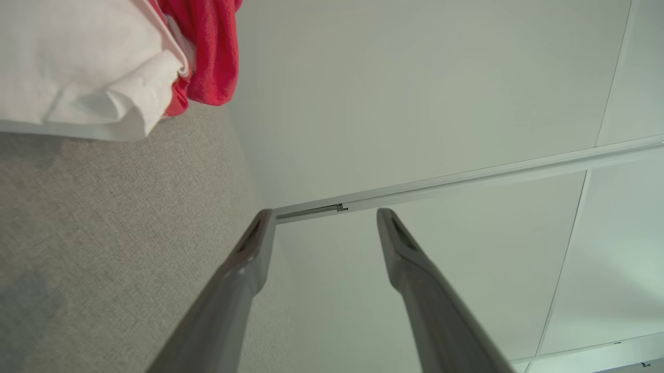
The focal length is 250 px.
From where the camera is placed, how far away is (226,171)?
32.6 centimetres

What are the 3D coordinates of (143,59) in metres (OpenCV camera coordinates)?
(-0.092, -0.068, 0.121)

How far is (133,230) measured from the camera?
0.170 meters

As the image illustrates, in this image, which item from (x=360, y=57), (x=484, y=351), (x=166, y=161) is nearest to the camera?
(x=484, y=351)

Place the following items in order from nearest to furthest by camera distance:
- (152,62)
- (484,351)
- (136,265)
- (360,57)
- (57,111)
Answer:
(484,351) < (57,111) < (152,62) < (136,265) < (360,57)

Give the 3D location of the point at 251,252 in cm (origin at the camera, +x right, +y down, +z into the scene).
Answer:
(-2.6, 1.8, 8.4)

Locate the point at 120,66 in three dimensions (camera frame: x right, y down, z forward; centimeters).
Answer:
(-9.6, -6.0, 11.1)

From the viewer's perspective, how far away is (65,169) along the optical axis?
0.134 metres

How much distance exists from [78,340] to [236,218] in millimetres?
202

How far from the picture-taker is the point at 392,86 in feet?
1.635

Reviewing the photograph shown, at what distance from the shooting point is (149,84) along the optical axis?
11.8cm

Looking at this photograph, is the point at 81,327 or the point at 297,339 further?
the point at 297,339

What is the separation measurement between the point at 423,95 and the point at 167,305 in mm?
530

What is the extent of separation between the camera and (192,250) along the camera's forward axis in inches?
8.84

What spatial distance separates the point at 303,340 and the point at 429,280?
57.2 cm

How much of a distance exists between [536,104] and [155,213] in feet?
2.213

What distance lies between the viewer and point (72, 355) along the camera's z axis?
12.2cm

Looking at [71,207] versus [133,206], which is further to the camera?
[133,206]

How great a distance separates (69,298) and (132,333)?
0.047 meters

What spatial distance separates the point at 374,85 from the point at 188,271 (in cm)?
45.1

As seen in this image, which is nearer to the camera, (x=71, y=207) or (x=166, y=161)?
(x=71, y=207)

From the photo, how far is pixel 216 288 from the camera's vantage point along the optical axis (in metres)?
0.071

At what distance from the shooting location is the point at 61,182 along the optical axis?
13.2cm
